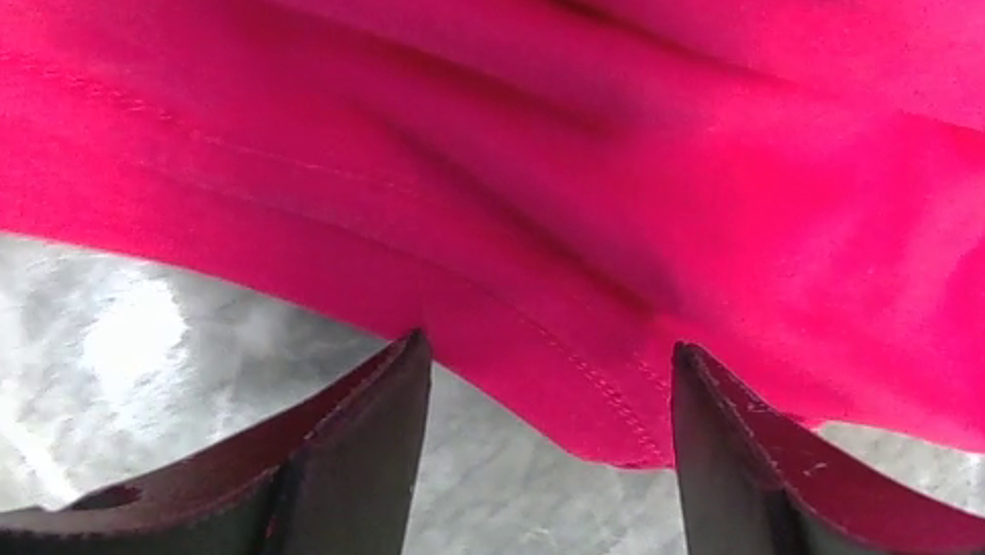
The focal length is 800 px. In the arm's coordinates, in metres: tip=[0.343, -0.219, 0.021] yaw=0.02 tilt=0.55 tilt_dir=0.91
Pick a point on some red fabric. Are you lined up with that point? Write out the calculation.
Red fabric: pixel (818, 74)
Going straight down, the gripper lands at: (533, 336)
Error right in the image ≈ 0.055 m
Error up in the image ≈ 0.048 m
Image right, in the arm's axes = (cos(yaw), sin(yaw)) = (cos(0.02), sin(0.02)) = (1.000, 0.020)
Image up, in the arm's axes = (-sin(yaw), cos(yaw)) = (-0.020, 1.000)
Move = error right × image right + error up × image up = 0.055 × (1.000, 0.020) + 0.048 × (-0.020, 1.000) = (0.054, 0.049) m
New position = tip + move = (0.343, -0.219) + (0.054, 0.049) = (0.397, -0.170) m
Length of the move = √(0.054² + 0.049²) = 0.073 m
Lined up (within 0.02 m)? 0.073 ≥ 0.02, so no
